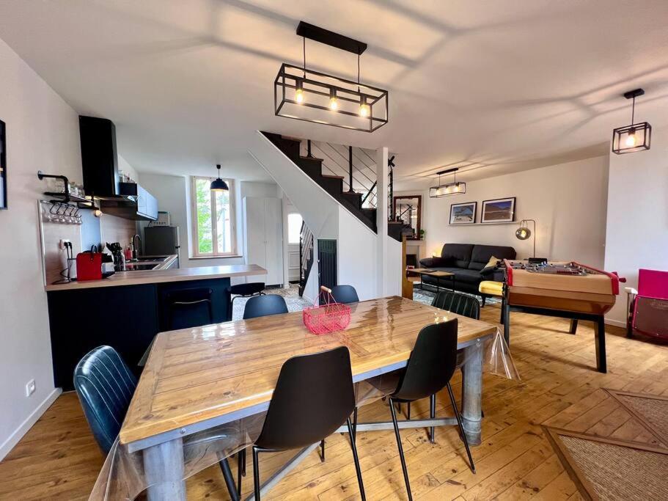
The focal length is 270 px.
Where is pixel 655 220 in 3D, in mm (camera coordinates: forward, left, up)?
(3439, -4026, 377)

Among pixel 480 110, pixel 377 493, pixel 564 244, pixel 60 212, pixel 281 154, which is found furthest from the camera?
pixel 564 244

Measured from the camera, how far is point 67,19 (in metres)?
1.60

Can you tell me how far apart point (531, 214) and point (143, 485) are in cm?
665

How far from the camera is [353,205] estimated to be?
404 centimetres

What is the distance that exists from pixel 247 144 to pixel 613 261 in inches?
210

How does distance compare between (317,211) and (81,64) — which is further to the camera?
(317,211)

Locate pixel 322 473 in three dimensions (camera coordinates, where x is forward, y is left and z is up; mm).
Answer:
(1590, 68, -1292)

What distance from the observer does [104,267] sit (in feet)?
8.86

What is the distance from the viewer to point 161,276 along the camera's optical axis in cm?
276

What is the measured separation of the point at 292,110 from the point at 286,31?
1128mm

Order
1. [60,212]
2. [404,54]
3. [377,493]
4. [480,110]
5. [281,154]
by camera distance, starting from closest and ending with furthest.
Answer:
1. [377,493]
2. [404,54]
3. [60,212]
4. [480,110]
5. [281,154]

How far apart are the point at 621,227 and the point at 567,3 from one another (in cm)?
354

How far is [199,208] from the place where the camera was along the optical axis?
6332mm

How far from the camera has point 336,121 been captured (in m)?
3.19

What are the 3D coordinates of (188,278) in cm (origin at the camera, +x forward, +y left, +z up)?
(274, 145, -28)

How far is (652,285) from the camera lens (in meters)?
3.35

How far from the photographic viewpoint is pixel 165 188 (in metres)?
5.89

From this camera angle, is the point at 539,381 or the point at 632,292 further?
the point at 632,292

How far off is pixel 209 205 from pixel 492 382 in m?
6.31

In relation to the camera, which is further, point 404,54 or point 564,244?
point 564,244

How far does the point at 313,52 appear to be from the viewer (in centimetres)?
194

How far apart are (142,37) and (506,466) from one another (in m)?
3.47
